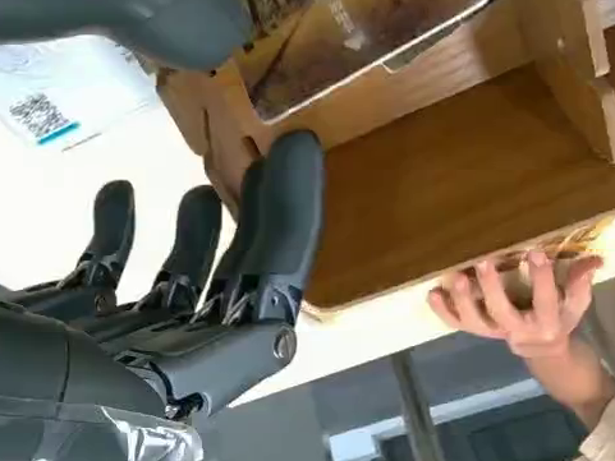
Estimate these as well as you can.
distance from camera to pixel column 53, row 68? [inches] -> about 8.0 in
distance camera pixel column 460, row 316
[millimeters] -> about 497 mm
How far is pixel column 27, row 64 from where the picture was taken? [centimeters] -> about 19.8 cm
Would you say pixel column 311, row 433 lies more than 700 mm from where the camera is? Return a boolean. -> true
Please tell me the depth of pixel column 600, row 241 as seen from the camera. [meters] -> about 0.480 m
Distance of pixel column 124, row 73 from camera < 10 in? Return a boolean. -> true
